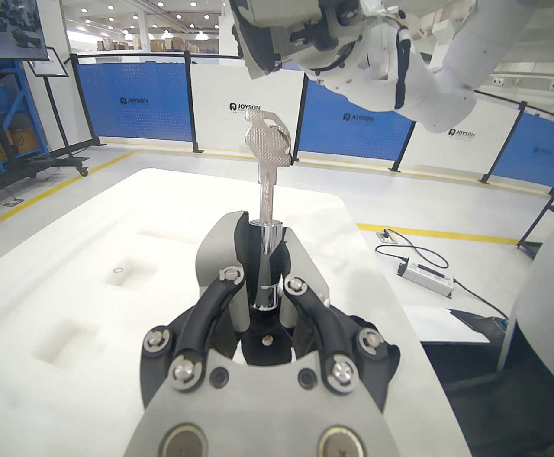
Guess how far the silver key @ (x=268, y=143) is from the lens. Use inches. 4.5 inches.
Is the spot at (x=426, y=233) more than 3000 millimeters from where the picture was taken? No.
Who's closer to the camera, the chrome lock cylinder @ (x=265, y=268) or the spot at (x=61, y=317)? The chrome lock cylinder @ (x=265, y=268).
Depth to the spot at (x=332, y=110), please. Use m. 2.560 meters.
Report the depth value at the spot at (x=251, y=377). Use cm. 5.8 centimeters.
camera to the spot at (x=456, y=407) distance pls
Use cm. 42.3 centimeters.
